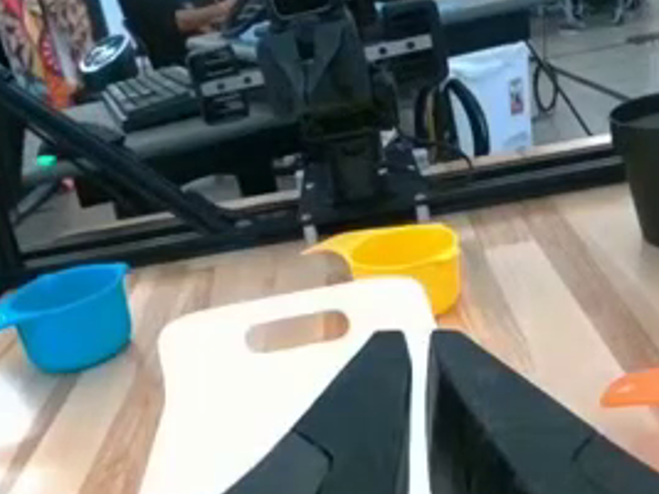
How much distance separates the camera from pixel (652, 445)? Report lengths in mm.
368 mm

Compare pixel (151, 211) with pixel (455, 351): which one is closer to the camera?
Pixel (455, 351)

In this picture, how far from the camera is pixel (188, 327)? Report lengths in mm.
432 mm

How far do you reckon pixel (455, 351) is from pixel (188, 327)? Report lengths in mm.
348 mm

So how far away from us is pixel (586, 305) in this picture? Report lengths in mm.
517 mm

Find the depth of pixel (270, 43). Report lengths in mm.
587 mm

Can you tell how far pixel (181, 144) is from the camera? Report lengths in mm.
1029 mm

